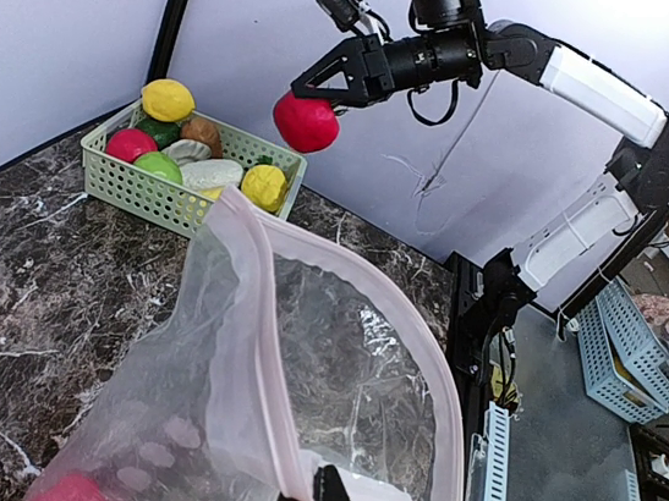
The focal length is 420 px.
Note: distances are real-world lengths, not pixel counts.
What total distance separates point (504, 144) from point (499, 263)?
240 mm

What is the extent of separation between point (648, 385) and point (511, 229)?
0.422 m

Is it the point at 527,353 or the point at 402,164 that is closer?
the point at 527,353

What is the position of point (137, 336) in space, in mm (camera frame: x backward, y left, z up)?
(-407, 209, -92)

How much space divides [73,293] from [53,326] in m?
0.051

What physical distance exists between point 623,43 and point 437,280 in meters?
0.546

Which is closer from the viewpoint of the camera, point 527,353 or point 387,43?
point 387,43

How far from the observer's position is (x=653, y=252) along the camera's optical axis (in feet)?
2.211

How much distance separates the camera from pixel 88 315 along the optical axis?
39.5cm

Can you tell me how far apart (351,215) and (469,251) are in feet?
0.857

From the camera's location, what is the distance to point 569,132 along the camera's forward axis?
0.650 metres

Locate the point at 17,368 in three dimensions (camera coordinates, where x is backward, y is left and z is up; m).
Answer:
(-0.313, 0.305, -0.114)

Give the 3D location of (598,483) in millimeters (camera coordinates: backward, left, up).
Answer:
(-532, -451, -382)

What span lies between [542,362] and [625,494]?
0.309 m

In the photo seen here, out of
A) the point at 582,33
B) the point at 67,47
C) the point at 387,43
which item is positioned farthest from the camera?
the point at 582,33

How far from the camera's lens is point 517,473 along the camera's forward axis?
1.604ft

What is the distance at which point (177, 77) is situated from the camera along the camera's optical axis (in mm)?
798

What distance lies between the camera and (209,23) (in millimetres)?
722

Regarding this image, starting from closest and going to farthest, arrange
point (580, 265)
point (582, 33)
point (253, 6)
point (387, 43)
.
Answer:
point (387, 43) < point (582, 33) < point (253, 6) < point (580, 265)

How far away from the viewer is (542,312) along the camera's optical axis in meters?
0.834

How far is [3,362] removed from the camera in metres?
0.308

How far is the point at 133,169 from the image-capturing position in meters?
0.476

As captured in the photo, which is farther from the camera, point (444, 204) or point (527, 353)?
point (444, 204)
